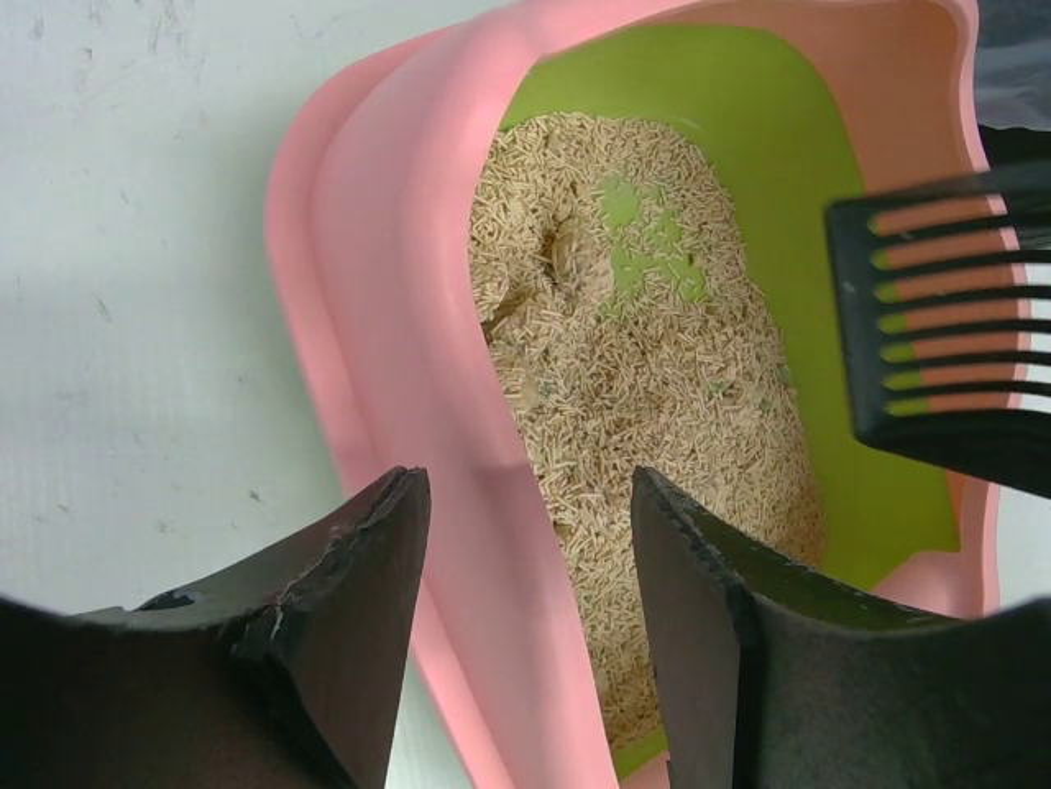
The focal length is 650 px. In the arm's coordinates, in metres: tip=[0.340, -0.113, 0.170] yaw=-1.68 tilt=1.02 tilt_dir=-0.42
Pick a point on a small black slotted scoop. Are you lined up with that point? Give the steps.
Small black slotted scoop: at (943, 316)
Spot straight below the gripper: (512, 477)
Error right in the picture ≈ 0.133 m
Error up in the picture ≈ 0.048 m
Picture right, in the arm's axes = (cos(yaw), sin(yaw)) = (cos(-1.68), sin(-1.68)) = (-0.109, -0.994)
Picture up, in the arm's axes = (-sin(yaw), cos(yaw)) = (0.994, -0.109)
Move = error right × picture right + error up × picture up = 0.133 × (-0.109, -0.994) + 0.048 × (0.994, -0.109) = (0.033, -0.137) m
Target = tip + move = (0.340, -0.113) + (0.033, -0.137) = (0.373, -0.250) m
Length of the move = √(0.033² + (-0.137)²) = 0.141 m
Lined up (within 0.02 m)? 0.141 ≥ 0.02, so no
